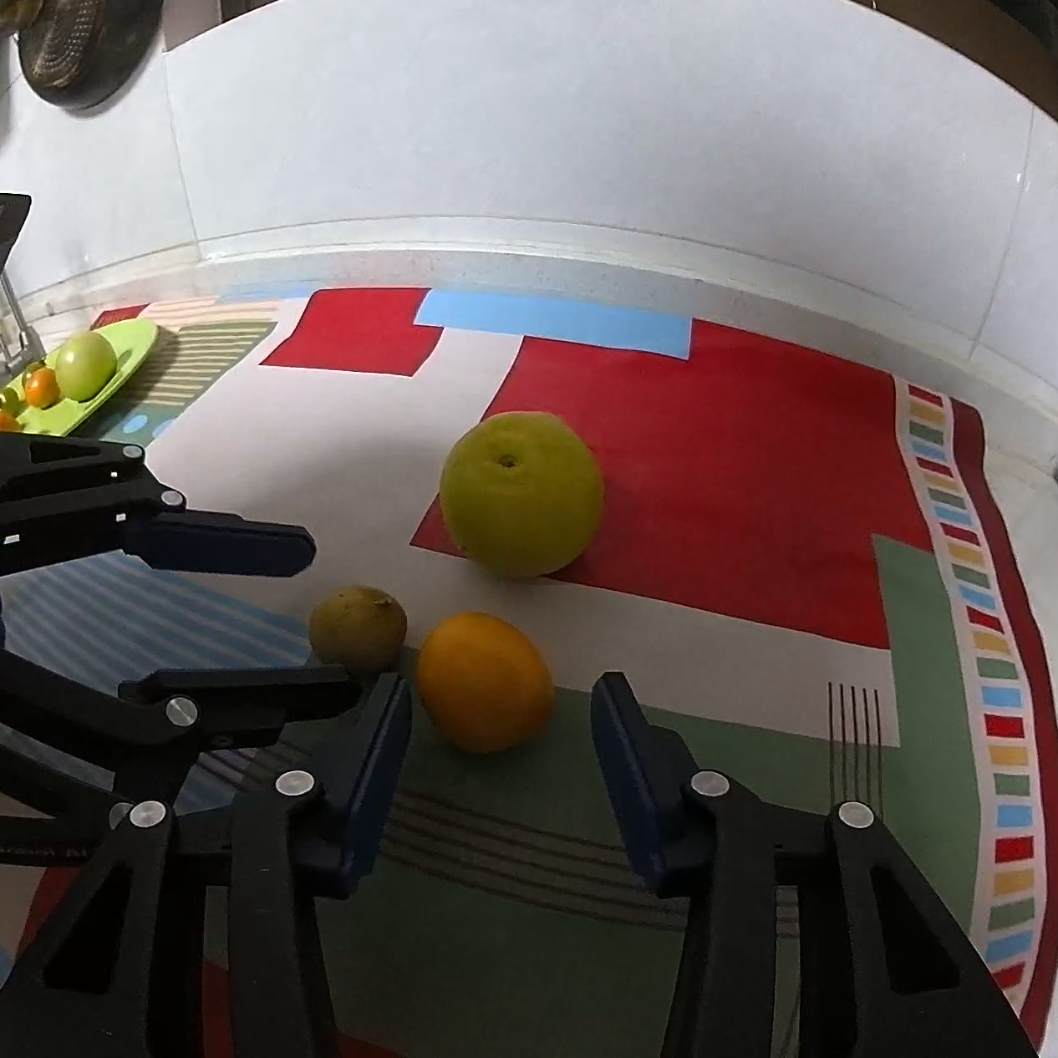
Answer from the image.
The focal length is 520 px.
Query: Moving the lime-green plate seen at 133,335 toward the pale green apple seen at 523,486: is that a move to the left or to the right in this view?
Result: right
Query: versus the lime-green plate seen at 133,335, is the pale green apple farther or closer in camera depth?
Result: closer
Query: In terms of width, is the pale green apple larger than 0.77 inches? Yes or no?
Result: Yes
